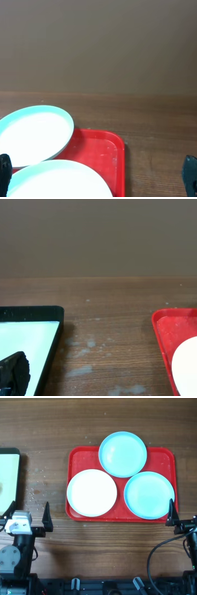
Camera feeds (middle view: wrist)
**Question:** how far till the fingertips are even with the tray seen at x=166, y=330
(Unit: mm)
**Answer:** 232

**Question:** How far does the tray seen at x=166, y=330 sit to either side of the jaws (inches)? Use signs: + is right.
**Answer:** 4.0

